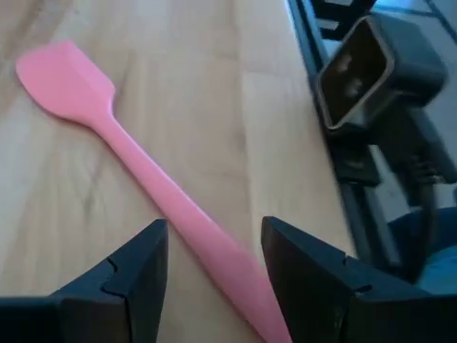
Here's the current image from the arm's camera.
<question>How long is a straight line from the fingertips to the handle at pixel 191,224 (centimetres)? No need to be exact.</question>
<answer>2 cm</answer>
